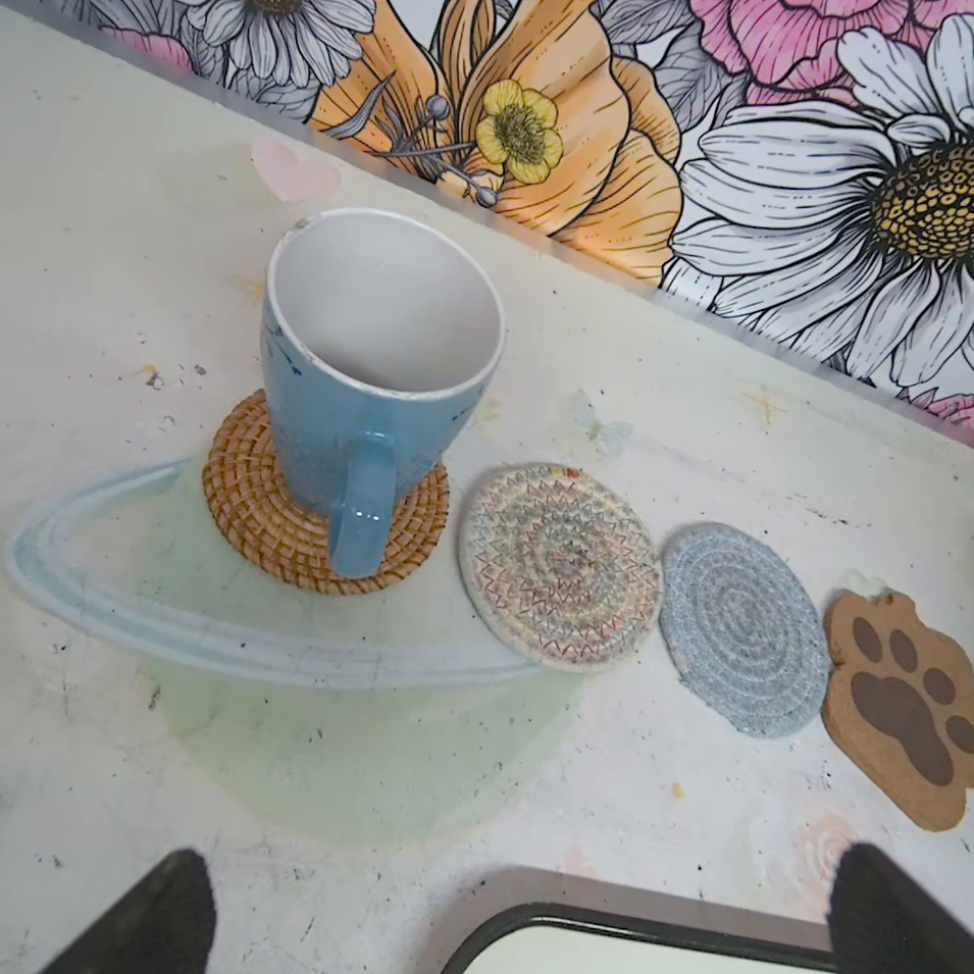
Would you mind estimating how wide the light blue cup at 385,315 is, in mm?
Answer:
I'd put it at 68 mm.
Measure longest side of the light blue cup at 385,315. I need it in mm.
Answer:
Probably 106 mm.
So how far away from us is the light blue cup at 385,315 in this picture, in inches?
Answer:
11.1 in.
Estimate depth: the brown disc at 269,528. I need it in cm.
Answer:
28.9 cm.
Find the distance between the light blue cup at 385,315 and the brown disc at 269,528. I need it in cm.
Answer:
The distance is about 9.6 cm.
